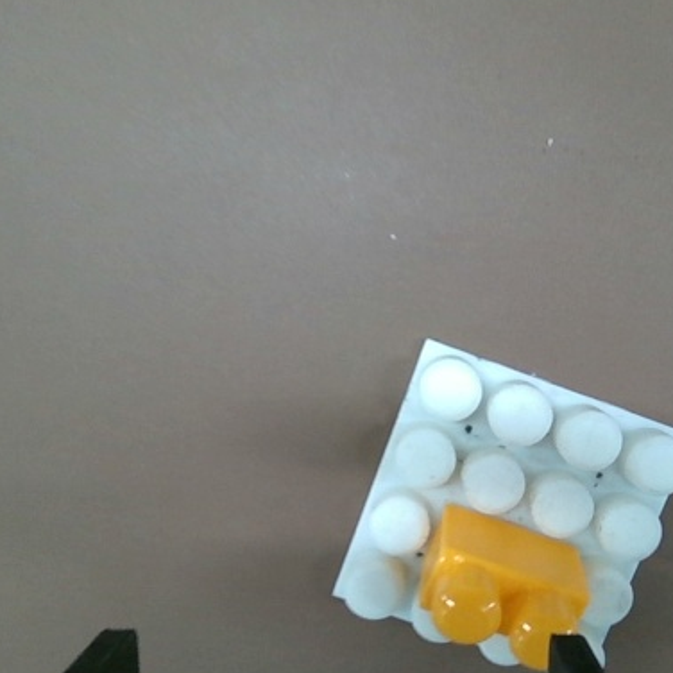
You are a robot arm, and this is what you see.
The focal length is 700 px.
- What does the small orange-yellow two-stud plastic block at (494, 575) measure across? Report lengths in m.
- Around 0.064 meters
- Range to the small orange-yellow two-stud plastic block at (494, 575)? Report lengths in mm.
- Around 272 millimeters
